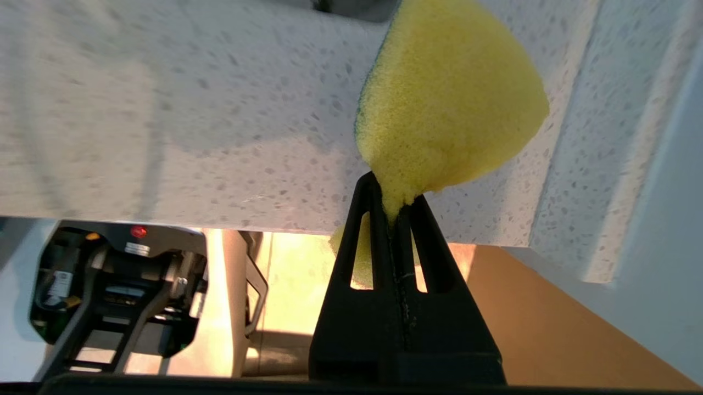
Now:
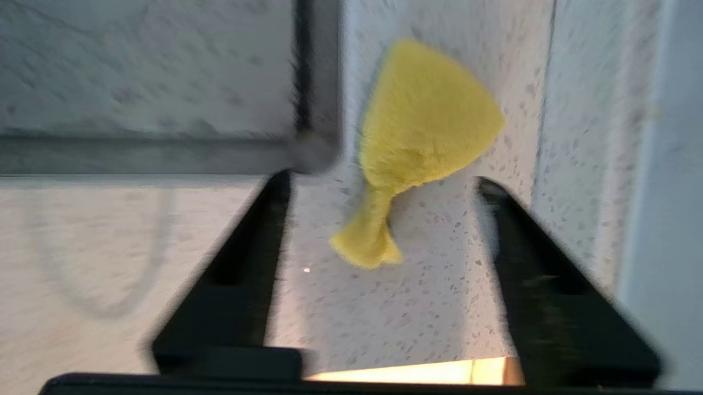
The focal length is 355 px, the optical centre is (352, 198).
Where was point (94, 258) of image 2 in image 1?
[125, 67]
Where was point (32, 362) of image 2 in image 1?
[47, 177]
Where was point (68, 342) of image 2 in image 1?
[89, 160]
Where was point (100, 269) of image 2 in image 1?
[131, 82]
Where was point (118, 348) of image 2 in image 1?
[143, 177]
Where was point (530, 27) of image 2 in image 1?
out of view
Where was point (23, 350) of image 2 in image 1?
[38, 161]
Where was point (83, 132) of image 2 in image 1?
out of view
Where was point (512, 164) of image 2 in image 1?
[562, 50]
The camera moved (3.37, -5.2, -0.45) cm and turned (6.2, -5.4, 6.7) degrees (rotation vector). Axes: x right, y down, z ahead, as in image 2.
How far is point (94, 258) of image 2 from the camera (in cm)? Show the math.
In image 1: (125, 67)
Lens distortion: small
Without the rotation = (125, 67) rotated by (-6.2, 5.4, -6.7) degrees = (165, 138)
Disparity in y = 138 - 258 = -120 px
Pixels from centre = 138 - 198 = -60 px
Depth = (focal length × move down - pixels from centre × move ahead) / disparity = (355 × (-5.2) - (-60) × (-0.45)) / (-120) = (-1846 - 27) / (-120) = -1873 / (-120) = 15.6 cm
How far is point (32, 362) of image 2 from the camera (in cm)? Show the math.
In image 1: (47, 177)
Lens distortion: small
Without the rotation = (47, 177) rotated by (-6.2, 5.4, -6.7) degrees = (102, 247)
Disparity in y = 247 - 362 = -115 px
Pixels from centre = 247 - 198 = 49 px
Depth = (focal length × move down - pixels from centre × move ahead) / disparity = (355 × (-5.2) - 49 × (-0.45)) / (-115) = (-1846 - (-22.05)) / (-115) = -1823.95 / (-115) = 15.9 cm
